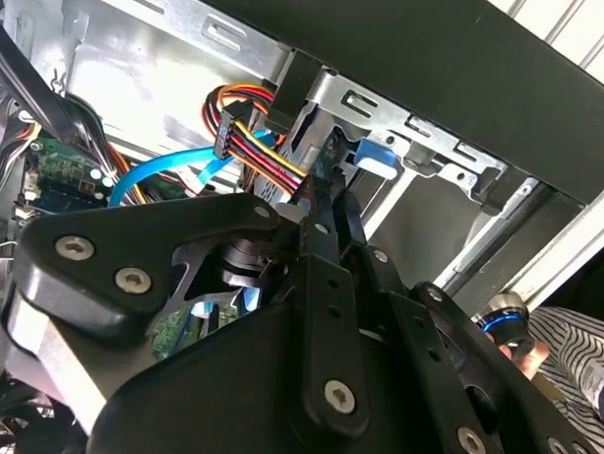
Q: The point at (397, 126) vs the point at (454, 253), which is nearer the lens?
Options: the point at (454, 253) | the point at (397, 126)
A: the point at (397, 126)
Q: the camera and the point at (16, 329) less than 0.11 meters apart?
Options: No | Yes
A: Yes
Q: Is the point at (458, 64) located more distant from the camera compared to the point at (241, 415)?
Options: Yes | No
A: Yes
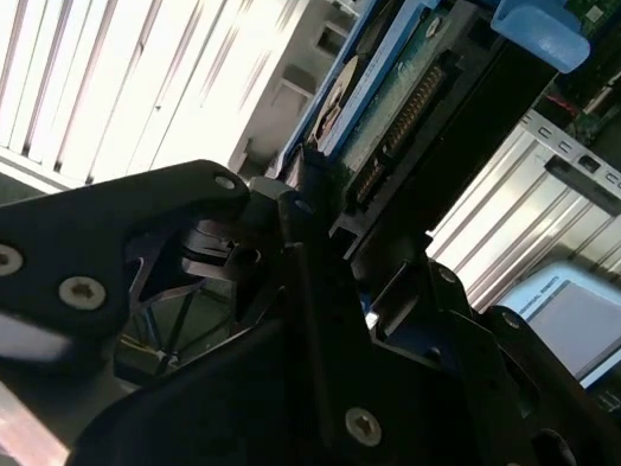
Q: The point at (189, 238) vs the point at (234, 55), which is nearer the lens?
Options: the point at (189, 238) | the point at (234, 55)
A: the point at (189, 238)
Q: the camera and the point at (58, 149) less than 1 meter apart?
Options: Yes | No
A: Yes
Q: Is the point at (383, 136) located more distant from the camera compared to the point at (409, 385)?
Options: No | Yes
A: Yes
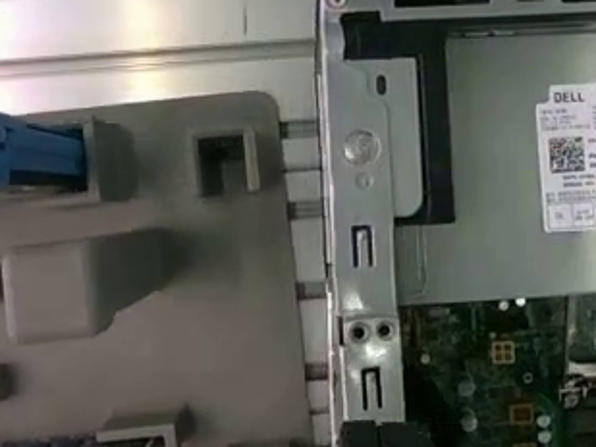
Q: the camera and the point at (301, 436) less than 0.9 meters apart?
Options: No | Yes
A: Yes
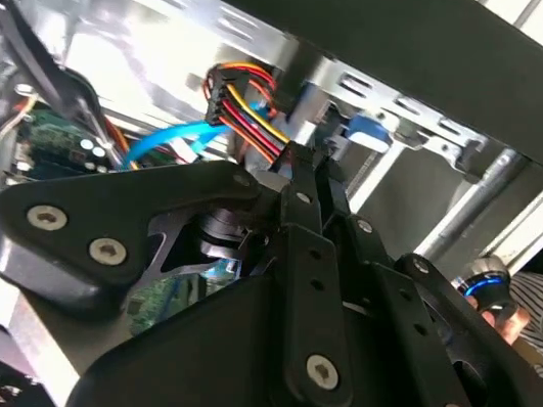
Q: the camera and the point at (397, 43) less than 0.2 meters apart?
Options: No | Yes
A: Yes
